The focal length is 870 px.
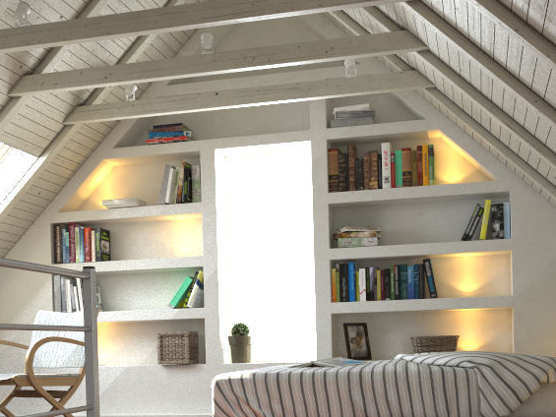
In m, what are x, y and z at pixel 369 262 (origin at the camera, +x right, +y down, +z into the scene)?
(0.56, 0.33, 5.34)

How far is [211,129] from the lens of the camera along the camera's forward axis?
18.7ft

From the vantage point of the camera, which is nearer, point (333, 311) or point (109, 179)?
point (333, 311)

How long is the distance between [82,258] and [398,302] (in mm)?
2044

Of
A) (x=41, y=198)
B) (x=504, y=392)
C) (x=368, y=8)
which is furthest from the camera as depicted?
(x=41, y=198)

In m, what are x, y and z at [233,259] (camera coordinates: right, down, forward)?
(-0.28, 0.32, 5.53)

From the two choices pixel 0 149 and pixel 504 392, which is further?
pixel 0 149

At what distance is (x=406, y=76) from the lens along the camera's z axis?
15.4 feet

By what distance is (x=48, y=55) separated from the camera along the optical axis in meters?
4.57

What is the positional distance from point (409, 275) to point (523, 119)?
1.48m

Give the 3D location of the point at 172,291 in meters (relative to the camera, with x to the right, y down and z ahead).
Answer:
(-0.68, 0.54, 5.60)

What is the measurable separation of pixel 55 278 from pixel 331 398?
291 cm

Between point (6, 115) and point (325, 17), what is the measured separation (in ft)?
6.50

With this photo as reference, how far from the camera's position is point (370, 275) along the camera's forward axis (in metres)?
5.15

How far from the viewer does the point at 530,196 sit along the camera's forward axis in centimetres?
498

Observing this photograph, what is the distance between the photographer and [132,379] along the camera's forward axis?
5.36 m

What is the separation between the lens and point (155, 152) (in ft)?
18.2

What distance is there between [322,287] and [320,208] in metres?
0.47

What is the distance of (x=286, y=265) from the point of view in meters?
5.61

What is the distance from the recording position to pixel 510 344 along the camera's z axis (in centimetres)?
507

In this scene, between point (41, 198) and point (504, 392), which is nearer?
point (504, 392)

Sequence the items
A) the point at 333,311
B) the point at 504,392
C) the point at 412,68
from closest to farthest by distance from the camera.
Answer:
the point at 504,392
the point at 412,68
the point at 333,311

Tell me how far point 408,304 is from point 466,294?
39 cm
